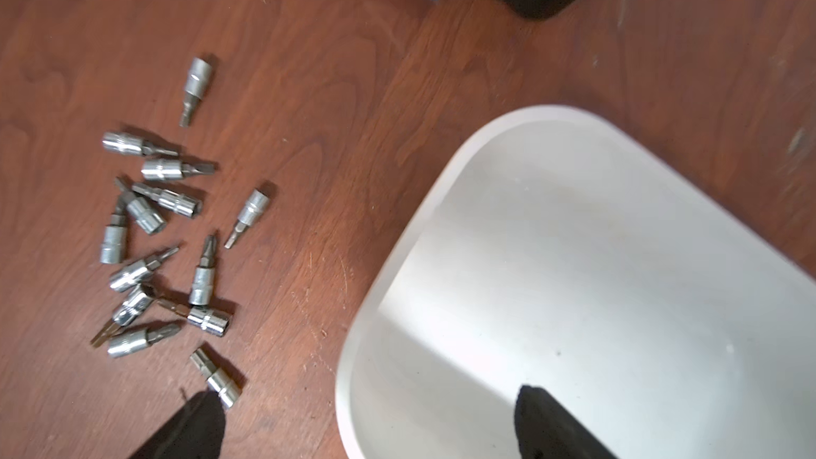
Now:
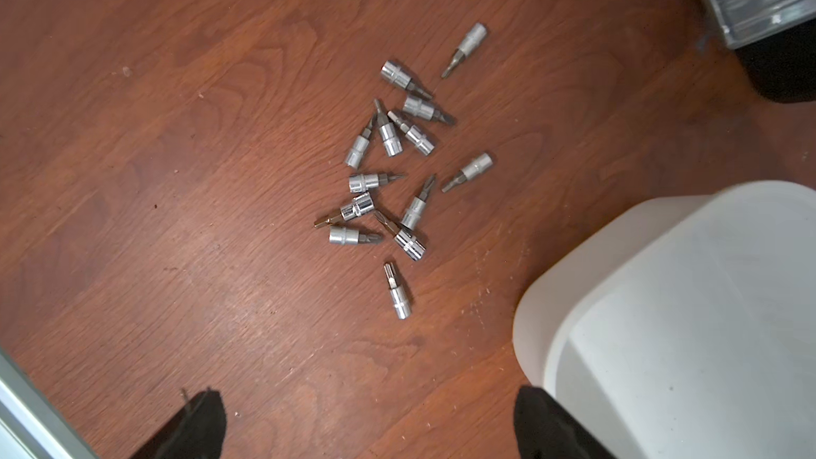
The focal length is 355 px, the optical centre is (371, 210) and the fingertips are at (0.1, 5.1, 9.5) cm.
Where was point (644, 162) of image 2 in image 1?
[436, 130]
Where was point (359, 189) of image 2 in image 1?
[126, 286]
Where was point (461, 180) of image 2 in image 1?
[242, 227]
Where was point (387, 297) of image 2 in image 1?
[209, 388]
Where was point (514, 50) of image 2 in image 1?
[255, 69]
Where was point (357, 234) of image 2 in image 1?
[143, 335]
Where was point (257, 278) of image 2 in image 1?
[52, 430]
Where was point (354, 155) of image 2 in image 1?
[107, 250]
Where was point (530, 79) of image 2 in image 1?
[283, 92]
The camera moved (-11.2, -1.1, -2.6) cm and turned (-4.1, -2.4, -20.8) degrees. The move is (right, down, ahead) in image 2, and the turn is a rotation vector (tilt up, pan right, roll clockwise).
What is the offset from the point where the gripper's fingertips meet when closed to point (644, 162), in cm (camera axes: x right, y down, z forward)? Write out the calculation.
Same point in image 1: (436, 130)
Lens distortion: small
Corrected for the turn = (436, 130) rotated by (4.1, 2.4, 20.8) degrees = (482, 134)
Shift in x = 482 - 644 = -162 px
Pixels from centre = 482 - 371 = 111 px
Depth = (focal length * move right - pixels from centre * move ahead) / shift = (355 * (-11.2) - 111 * (-2.6)) / (-162) = (-3976 - (-288.6)) / (-162) = -3687.4 / (-162) = 22.8 cm
Right of the camera ≈ 17.6 cm
Down from the camera ≈ -2.9 cm
Offset = (right, down, depth) - fingertips = (17.6, -2.9, 22.8) - (0.1, 5.1, 9.5) = (17.5, -8.0, 13.3) cm
Between the fingers? no
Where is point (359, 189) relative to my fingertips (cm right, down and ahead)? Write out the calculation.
Same point in image 1: (126, 286)
Lens distortion: small
Corrected for the turn = (126, 286) rotated by (4.1, 2.4, 20.8) degrees = (142, 173)
Shift in x = 142 - 359 = -217 px
Pixels from centre = 142 - 371 = -229 px
Depth = (focal length * move right - pixels from centre * move ahead) / shift = (355 * (-11.2) - (-229) * (-2.6)) / (-217) = (-3976 - 595.4) / (-217) = -4571.4 / (-217) = 21.1 cm
Right of the camera = (x - centre x) * depth / focal length = (359 - 371) * 21.1 / 355 = -0.7 cm
Down from the camera = (y - centre y) * depth / focal length = (189 - 210) * 21.1 / 355 = -1.2 cm
Offset = (right, down, depth) - fingertips = (-0.7, -1.2, 21.1) - (0.1, 5.1, 9.5) = (-0.8, -6.3, 11.6) cm
Between the fingers? no
